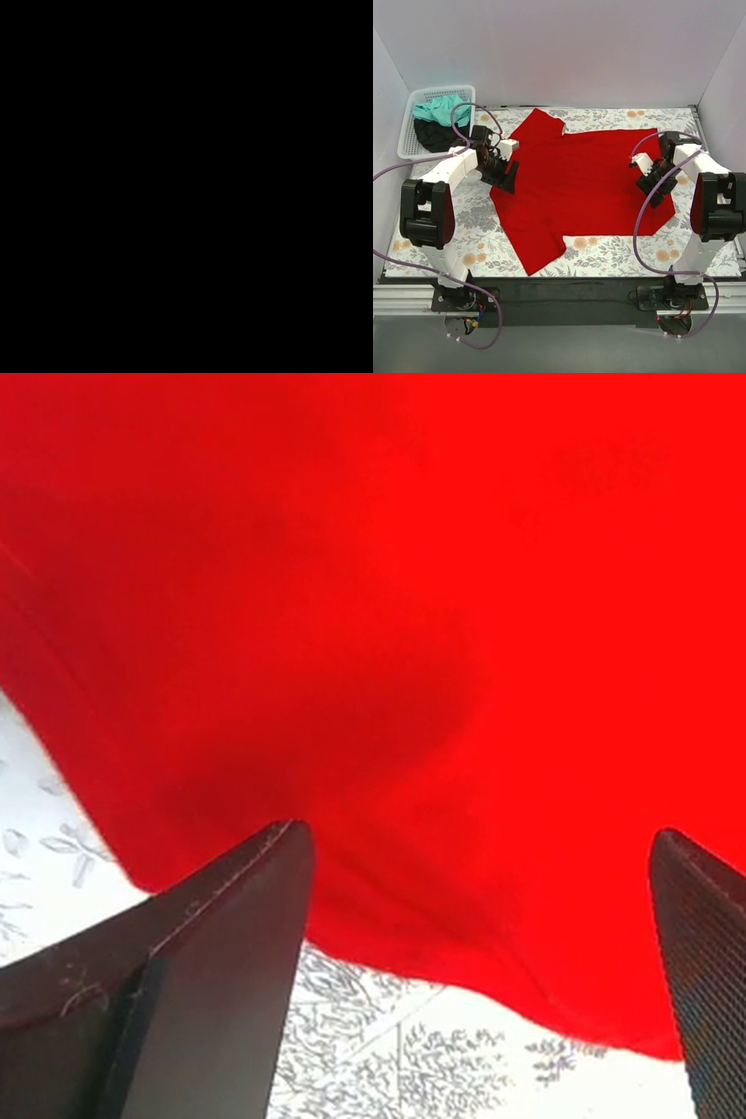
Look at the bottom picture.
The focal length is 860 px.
### What's the distance from my viewpoint to the red cloth located at <565, 534> (inches)? Reply in plain English.
I'd say 7.6in.

### What's the range from the camera to the surface at <371, 670> (inches)? Reply in plain English.
About 7.9in.

### How far back from the lens is the surface at <639, 374> (inches)? Reply in plain English.
Depth: 7.1in.

### Of the surface at <690, 740> and the surface at <679, 470>, which lies nearer to the camera? Reply in plain English.
It's the surface at <679, 470>.

### Can you tell how far the surface at <677, 444> is from the camera (inches)? Reply in plain English.
Approximately 7.4in.

